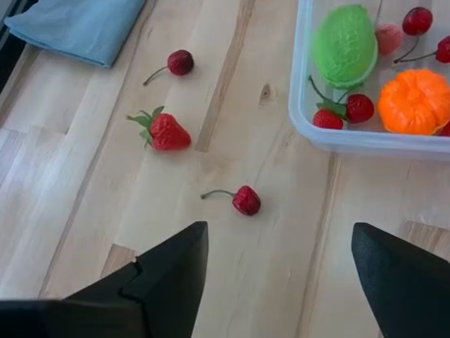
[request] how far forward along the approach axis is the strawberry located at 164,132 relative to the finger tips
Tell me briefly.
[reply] 16.7 cm from the fingertips.
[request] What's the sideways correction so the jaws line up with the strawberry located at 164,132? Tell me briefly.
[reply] 8.4 cm to the left, approximately.
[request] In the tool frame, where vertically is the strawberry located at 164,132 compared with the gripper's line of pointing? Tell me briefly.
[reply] Estimate: 0.3 cm up.
